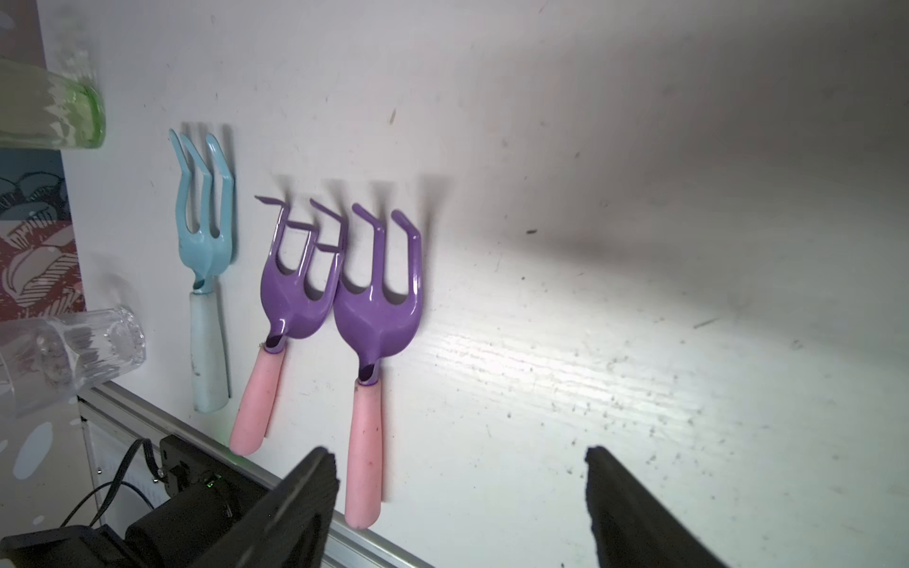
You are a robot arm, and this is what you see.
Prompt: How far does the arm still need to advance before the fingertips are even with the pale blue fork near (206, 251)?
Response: Around 18 cm to go.

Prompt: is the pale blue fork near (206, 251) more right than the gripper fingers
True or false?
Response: false

